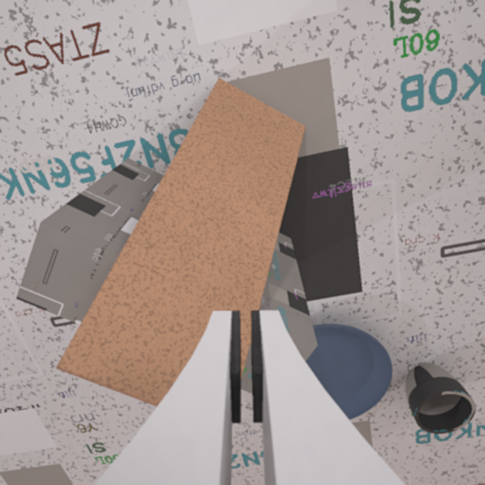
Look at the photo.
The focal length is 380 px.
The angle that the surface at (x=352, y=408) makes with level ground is 49°.
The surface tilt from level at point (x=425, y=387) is 87°.
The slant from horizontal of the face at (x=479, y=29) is 0°.
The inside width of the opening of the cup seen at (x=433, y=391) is 0.044 m.
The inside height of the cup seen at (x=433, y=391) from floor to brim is 0.038 m.
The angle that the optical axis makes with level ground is 65°.
